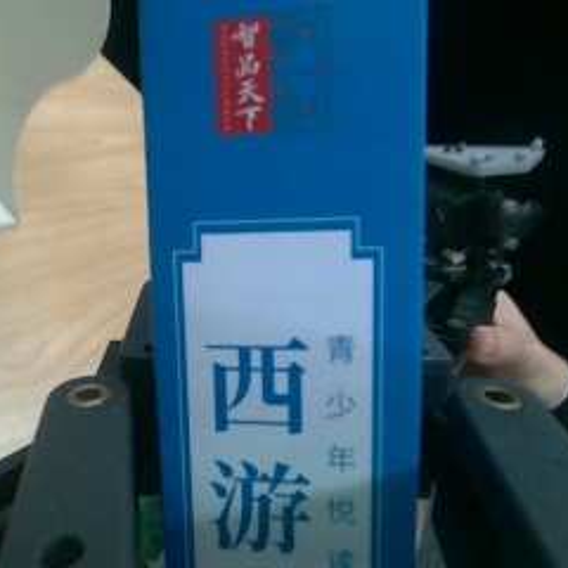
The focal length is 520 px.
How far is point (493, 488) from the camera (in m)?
0.060
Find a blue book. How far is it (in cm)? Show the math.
Pixel: (285, 79)
Edges: (152, 283), (422, 283)
Span in pixels = 422 − 152 = 270 px
Actual span ≈ 3.6 cm
Distance from the camera = focal length × actual span ÷ span in pixels = 520 × 3.6 ÷ 270 = 6.9 cm
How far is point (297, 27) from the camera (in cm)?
6.3
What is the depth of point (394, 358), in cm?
6.8
